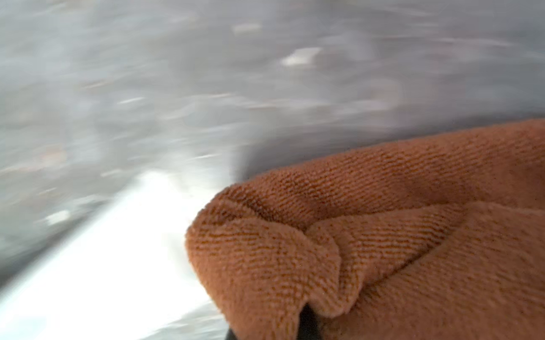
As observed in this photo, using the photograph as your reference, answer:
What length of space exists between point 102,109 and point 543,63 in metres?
0.15

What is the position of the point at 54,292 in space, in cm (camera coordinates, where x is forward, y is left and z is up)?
(12.8, 9.7, -5.1)

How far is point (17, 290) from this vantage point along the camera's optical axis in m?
0.13

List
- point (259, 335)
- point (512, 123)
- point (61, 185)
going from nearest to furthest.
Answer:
point (259, 335)
point (512, 123)
point (61, 185)

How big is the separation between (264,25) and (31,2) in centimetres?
8.1

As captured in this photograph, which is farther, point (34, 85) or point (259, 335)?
point (34, 85)

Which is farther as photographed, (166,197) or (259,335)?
(166,197)

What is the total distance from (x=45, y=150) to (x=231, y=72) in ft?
0.26

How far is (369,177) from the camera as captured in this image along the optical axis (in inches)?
3.68

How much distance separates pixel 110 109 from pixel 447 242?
12.2 centimetres

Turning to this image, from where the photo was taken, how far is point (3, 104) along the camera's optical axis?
0.11 meters

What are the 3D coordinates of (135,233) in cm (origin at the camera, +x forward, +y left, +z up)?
(11.7, 5.6, -2.4)

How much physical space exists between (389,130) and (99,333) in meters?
0.15

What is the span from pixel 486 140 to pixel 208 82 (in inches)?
3.63

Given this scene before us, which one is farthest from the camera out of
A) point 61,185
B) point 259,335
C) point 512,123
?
point 61,185

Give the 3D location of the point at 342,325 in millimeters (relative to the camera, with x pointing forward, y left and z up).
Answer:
(87, -21, -43)

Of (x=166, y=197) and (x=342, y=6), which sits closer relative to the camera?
(x=342, y=6)

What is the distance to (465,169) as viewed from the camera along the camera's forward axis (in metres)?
0.09

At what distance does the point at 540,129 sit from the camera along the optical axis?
0.09 meters

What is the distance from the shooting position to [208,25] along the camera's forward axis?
93 mm

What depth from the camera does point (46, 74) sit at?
10.1 cm

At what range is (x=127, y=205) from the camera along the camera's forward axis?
0.11 meters

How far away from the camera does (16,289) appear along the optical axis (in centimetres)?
12.9
